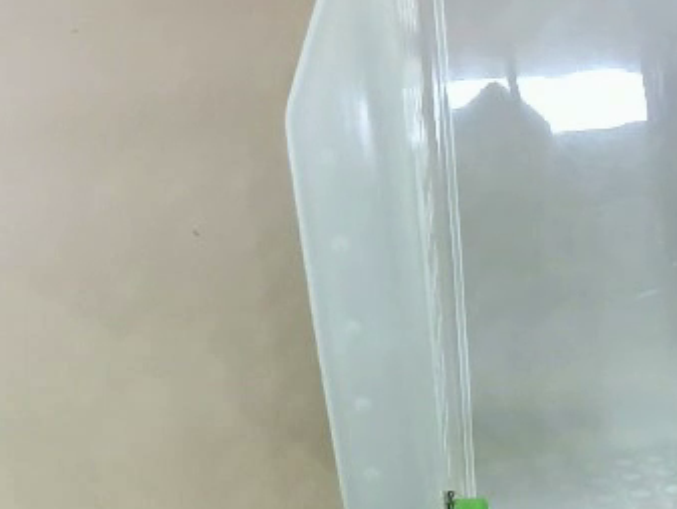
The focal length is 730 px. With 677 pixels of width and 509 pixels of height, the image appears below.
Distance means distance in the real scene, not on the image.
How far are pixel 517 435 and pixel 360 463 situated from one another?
104mm

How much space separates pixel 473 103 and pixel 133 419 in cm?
11.1

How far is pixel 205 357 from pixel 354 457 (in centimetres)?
9.4

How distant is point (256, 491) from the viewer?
18.1 cm

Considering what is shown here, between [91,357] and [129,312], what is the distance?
0.016 meters

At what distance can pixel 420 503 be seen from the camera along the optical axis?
86 mm

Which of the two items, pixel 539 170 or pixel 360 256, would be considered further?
pixel 539 170

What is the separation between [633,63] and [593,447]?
9.7 centimetres

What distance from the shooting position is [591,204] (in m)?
0.160

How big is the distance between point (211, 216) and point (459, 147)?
0.188 ft

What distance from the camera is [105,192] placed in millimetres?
160

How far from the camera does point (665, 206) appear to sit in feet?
0.526

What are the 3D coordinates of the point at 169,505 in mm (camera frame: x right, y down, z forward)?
(-46, 65, 181)

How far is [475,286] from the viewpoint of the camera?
0.168m

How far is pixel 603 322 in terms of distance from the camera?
167 millimetres

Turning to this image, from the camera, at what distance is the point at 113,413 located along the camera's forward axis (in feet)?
0.571

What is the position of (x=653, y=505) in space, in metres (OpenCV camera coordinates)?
(0.088, 0.069, 0.181)

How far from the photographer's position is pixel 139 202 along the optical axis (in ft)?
0.529

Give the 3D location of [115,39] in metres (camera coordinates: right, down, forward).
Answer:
(-0.049, -0.048, 0.152)

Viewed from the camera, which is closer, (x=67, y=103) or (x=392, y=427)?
(x=392, y=427)

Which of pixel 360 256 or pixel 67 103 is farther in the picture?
pixel 67 103
